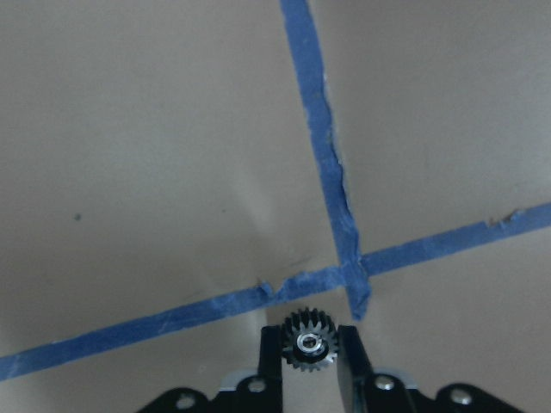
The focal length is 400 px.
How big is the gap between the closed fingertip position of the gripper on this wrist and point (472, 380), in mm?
79

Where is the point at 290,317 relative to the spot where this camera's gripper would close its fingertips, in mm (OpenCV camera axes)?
(-7, -14, 0)

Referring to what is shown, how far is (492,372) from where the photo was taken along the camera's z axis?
0.177 meters

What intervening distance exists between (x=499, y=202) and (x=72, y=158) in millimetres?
159

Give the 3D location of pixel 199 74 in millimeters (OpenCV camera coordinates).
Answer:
(-26, -45, 134)

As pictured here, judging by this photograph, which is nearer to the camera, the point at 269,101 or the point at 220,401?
the point at 220,401

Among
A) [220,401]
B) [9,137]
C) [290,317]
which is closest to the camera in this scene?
[220,401]

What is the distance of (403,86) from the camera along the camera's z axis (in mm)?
141

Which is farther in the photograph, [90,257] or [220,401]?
[90,257]

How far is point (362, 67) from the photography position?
0.138 m

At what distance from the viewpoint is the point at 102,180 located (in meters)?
0.141

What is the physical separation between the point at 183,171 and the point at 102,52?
4.6 cm

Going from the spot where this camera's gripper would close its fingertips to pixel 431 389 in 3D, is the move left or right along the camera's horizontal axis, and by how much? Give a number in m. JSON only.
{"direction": "right", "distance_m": 0.056}

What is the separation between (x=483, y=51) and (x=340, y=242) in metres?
0.085

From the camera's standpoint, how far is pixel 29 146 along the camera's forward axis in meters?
0.136

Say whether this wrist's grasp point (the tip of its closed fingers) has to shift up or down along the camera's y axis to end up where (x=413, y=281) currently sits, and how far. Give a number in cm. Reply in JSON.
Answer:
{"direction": "up", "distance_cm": 2.8}

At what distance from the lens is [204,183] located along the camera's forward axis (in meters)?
0.144

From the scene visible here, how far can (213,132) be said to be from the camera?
0.139m

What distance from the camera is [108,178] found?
141mm

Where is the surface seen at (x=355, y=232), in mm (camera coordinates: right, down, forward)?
(30, 10, 154)

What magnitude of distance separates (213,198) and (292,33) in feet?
0.207

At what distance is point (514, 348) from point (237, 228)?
0.438ft

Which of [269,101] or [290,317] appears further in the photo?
[290,317]

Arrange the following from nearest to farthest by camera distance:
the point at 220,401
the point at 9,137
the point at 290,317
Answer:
the point at 220,401, the point at 9,137, the point at 290,317

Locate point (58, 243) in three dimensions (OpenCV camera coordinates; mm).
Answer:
(-80, 13, 146)

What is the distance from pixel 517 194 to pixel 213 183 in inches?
4.62

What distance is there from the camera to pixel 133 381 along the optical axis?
16.4cm
